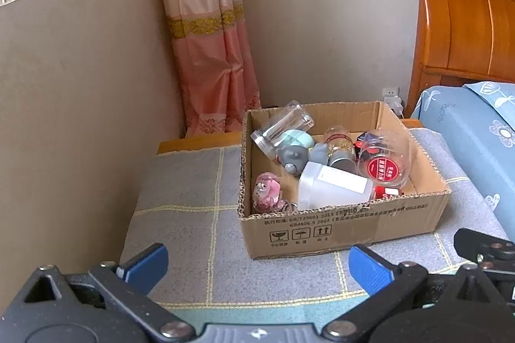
Q1. Set the gripper width for the grey toy located at (292,156): how wide is it, in inches? Digits only.
A1. 1.6

Q2. What is the depth value of the cardboard box, in inches? Digits only.
A2. 11.3

Q3. how far away is the grey toy located at (292,156) from the camera in this shot
(Unit: inches) Digits only.
A3. 15.0

